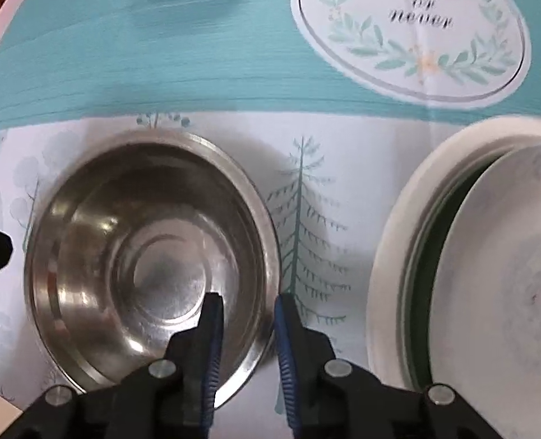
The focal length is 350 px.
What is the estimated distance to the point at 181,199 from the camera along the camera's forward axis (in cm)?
18.9

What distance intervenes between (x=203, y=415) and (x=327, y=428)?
1.14 inches

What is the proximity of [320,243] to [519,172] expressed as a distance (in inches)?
4.75

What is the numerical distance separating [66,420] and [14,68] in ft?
1.306

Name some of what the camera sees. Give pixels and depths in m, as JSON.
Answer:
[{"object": "large steel bowl", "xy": [151, 260], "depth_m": 0.199}]

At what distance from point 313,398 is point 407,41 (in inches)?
9.10

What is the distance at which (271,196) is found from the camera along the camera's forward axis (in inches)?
7.85

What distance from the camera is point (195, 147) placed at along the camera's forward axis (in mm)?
157

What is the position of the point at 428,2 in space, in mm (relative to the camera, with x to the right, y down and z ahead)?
(128, -170, 211)

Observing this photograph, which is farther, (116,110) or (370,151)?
(116,110)

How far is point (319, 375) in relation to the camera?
0.080m

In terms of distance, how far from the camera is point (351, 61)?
210 millimetres

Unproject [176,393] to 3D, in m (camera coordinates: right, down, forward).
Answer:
(-0.022, 0.043, 0.074)

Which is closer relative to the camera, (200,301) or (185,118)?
(200,301)

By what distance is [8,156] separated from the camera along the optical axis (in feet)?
0.820

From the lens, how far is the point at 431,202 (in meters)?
0.165

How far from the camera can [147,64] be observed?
9.39 inches

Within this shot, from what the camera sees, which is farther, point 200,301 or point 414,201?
point 200,301
